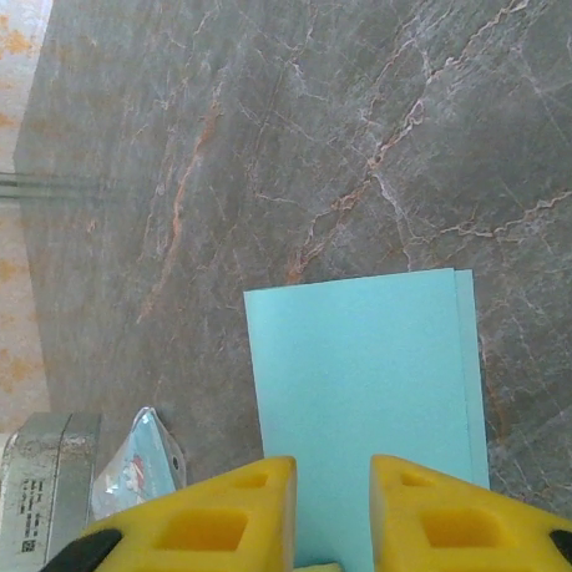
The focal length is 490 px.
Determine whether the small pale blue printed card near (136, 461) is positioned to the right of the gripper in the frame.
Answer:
Nope.
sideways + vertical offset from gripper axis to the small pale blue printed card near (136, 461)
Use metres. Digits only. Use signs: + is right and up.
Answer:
-0.141, -0.187
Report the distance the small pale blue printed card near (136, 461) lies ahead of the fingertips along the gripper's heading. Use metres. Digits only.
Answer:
0.191
